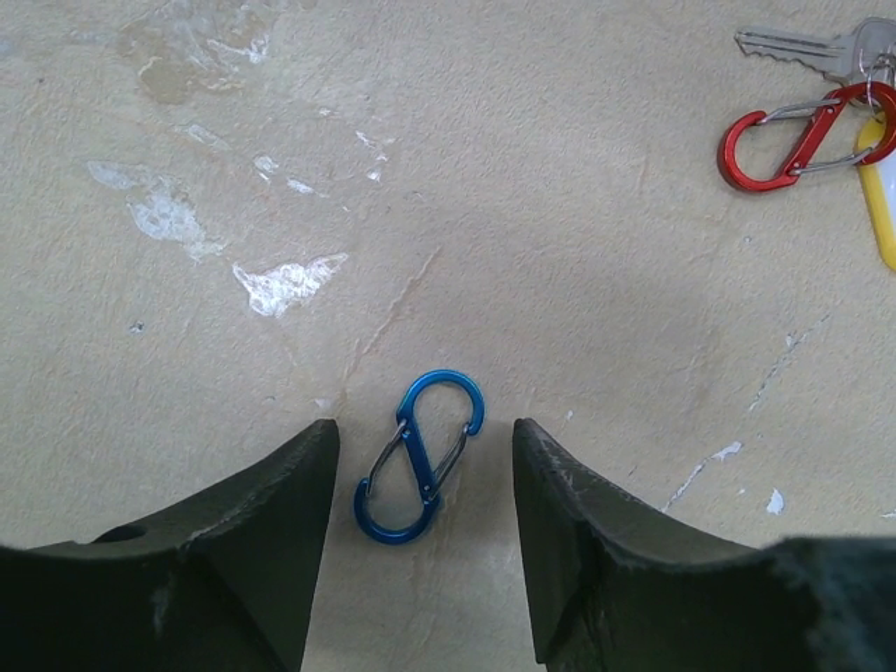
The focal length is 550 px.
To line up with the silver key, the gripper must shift right.
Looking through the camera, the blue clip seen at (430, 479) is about 15.3 cm away.
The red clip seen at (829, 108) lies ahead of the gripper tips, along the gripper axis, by 6.7 cm.
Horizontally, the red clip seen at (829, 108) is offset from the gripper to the right.
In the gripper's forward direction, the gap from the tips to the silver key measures 8.1 cm.
